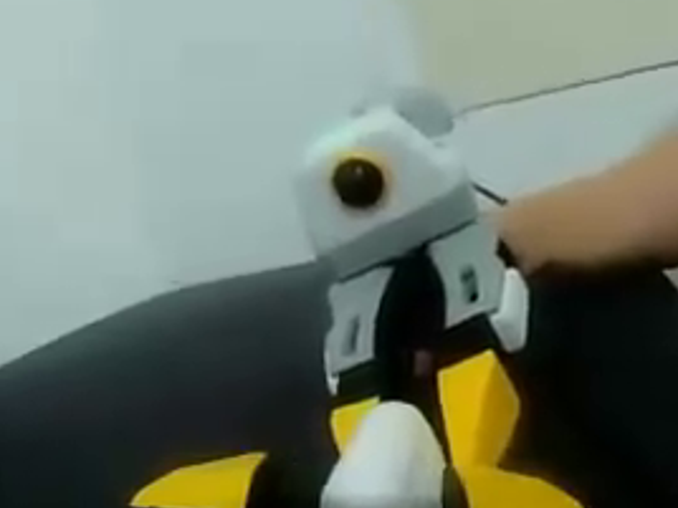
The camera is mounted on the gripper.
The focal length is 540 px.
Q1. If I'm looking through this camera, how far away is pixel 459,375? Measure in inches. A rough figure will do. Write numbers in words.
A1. seven inches

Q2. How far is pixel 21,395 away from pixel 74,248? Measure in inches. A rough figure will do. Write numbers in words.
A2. thirteen inches

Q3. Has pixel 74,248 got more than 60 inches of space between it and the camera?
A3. no

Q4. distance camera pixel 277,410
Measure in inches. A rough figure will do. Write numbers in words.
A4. eleven inches

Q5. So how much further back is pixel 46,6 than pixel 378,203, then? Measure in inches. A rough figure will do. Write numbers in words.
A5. eighteen inches

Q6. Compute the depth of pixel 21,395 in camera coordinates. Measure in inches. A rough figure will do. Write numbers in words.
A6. sixteen inches

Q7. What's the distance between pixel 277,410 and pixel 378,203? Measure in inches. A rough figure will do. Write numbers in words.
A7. five inches

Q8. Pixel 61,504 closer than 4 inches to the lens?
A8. no

